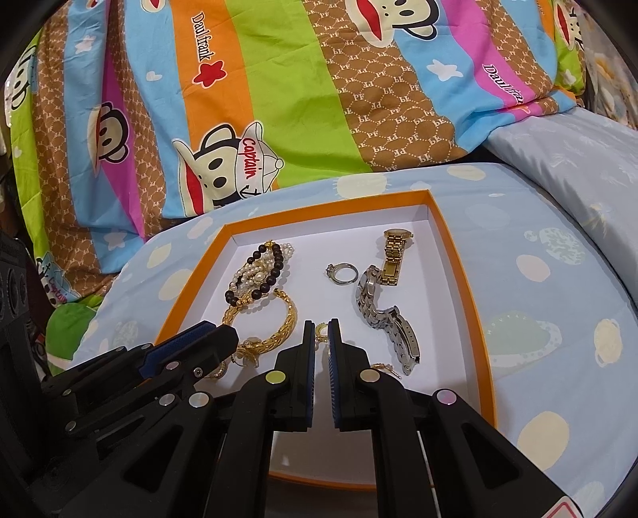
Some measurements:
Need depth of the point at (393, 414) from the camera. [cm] Depth: 6.0 cm.
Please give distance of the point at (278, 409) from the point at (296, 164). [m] Around 0.375 m.
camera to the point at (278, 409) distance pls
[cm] It's roughly 6.8 cm from the lens.
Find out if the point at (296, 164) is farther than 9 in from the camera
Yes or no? Yes
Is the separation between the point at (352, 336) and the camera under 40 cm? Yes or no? Yes
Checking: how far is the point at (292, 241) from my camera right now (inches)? That's 9.5 in.
